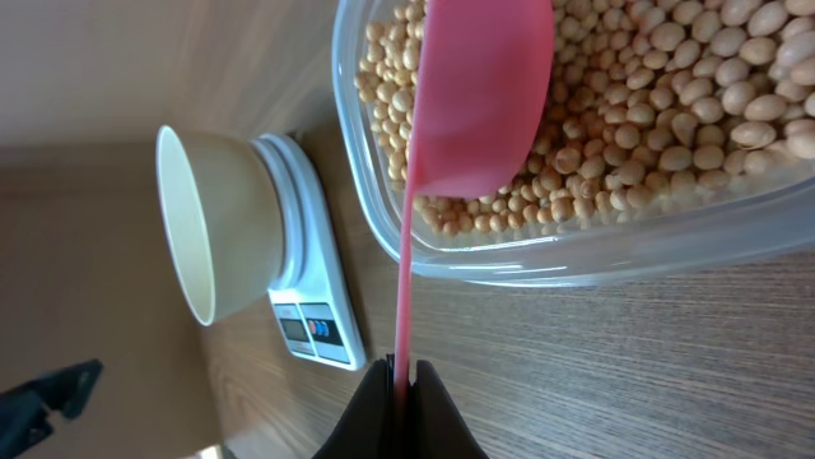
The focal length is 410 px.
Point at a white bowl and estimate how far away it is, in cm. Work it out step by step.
Pixel: (217, 189)
Endpoints: (206, 135), (240, 307)
Apparent size = √((240 − 206)² + (307 − 135)²) = 175 px
Physical size ≈ 13.4 cm
Depth = focal length × physical size ÷ apparent size = 410 × 13.4 ÷ 175 = 31.4 cm
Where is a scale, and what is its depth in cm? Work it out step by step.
Pixel: (312, 311)
Endpoints: (266, 134), (327, 363)
Apparent size = √((327 − 266)² + (363 − 134)²) = 237 px
Physical size ≈ 21.1 cm
Depth = focal length × physical size ÷ apparent size = 410 × 21.1 ÷ 237 = 36.5 cm
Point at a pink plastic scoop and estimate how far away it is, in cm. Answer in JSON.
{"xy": [488, 46], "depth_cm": 9.8}
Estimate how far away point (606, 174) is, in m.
0.12
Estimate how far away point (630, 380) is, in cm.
16.7
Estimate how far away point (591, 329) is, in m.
0.18
